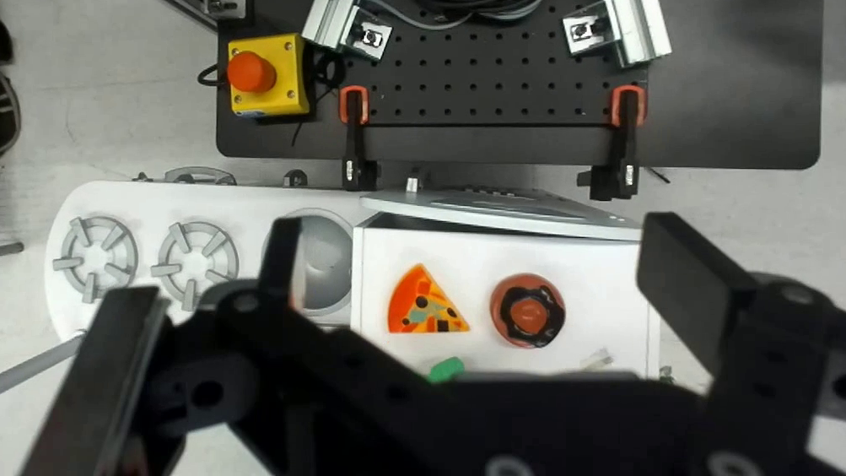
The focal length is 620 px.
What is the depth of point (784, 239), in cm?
126.9
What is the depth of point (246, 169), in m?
1.452
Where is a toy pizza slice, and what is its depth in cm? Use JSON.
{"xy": [421, 312], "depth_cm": 52.9}
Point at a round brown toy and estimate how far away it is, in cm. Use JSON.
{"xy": [526, 300], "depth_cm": 50.1}
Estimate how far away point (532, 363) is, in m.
0.529
